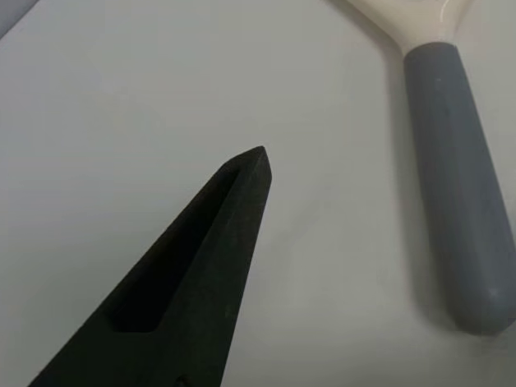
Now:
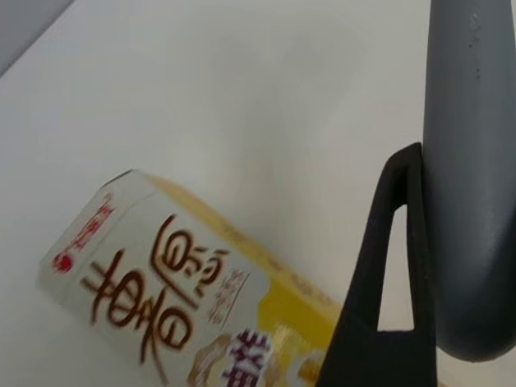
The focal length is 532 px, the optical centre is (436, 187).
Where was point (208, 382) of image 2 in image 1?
out of view
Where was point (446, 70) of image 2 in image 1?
moved
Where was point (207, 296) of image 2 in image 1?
out of view
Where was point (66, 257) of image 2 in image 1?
out of view
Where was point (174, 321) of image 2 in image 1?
out of view
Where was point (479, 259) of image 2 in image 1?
moved
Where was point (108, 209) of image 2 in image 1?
out of view
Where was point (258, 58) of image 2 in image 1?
hidden
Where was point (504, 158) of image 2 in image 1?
moved
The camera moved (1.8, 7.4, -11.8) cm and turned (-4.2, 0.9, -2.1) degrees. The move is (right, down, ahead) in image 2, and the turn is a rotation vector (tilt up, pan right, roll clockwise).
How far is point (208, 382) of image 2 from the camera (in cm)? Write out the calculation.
In image 1: out of view, so can't triangulate
Depth ≈ 20.4 cm
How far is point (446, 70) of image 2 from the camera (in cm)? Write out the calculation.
In image 1: it moved, so can't triangulate
Depth ≈ 12.0 cm
